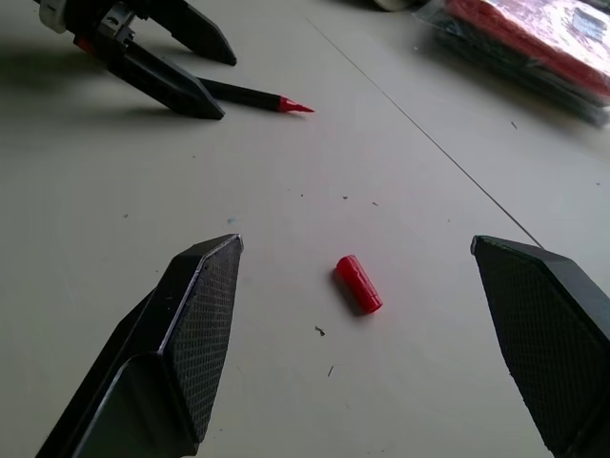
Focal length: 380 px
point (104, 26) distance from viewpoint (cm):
22.2
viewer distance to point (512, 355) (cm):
8.2
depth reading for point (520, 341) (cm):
7.9
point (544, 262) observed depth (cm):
7.1
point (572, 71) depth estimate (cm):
36.7
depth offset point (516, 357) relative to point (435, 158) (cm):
-22.7
